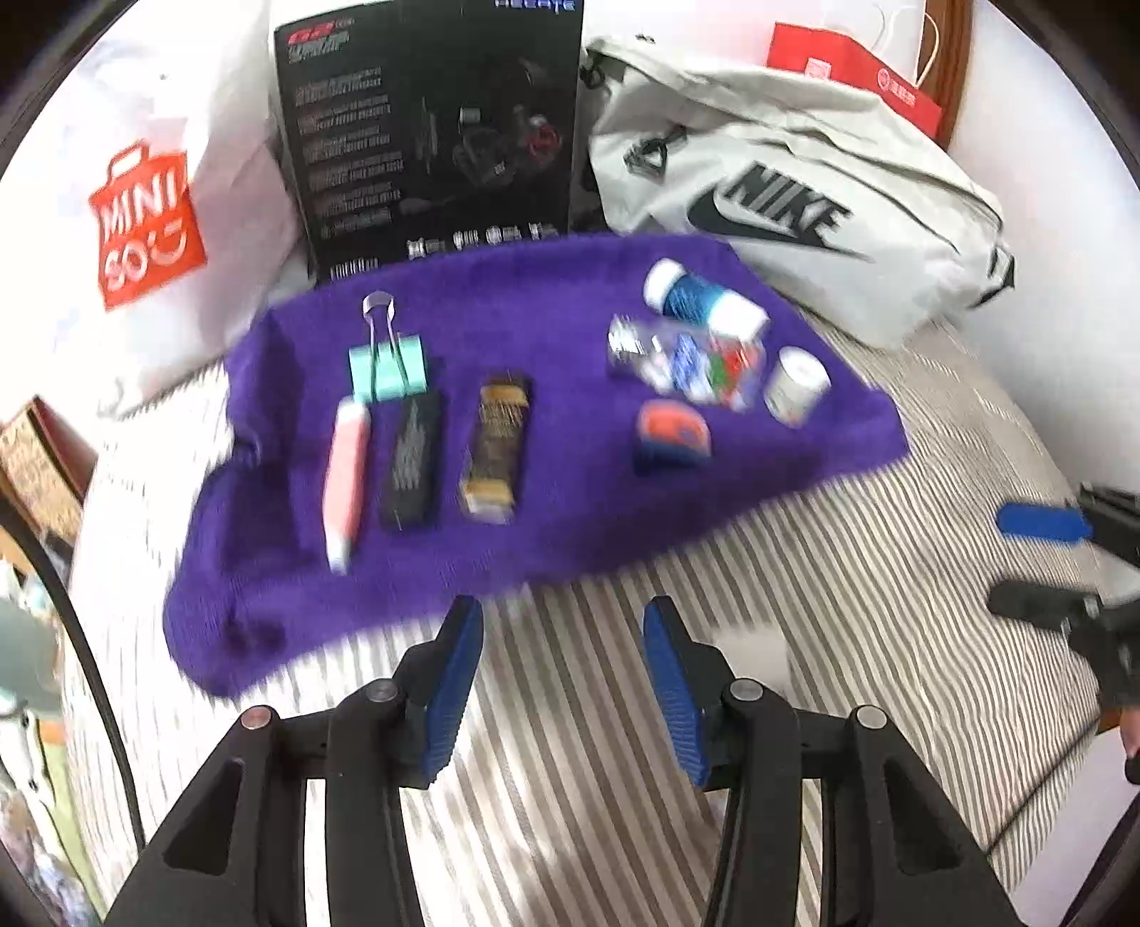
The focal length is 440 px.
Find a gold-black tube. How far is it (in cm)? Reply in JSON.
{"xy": [496, 443], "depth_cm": 19.3}
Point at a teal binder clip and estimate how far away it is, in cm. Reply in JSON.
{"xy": [389, 368], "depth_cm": 21.4}
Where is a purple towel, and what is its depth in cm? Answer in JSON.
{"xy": [571, 514], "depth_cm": 14.8}
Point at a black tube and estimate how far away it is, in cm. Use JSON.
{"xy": [412, 464], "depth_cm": 18.3}
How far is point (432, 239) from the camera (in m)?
0.289
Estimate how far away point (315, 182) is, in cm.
21.2
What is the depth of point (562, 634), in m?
0.163
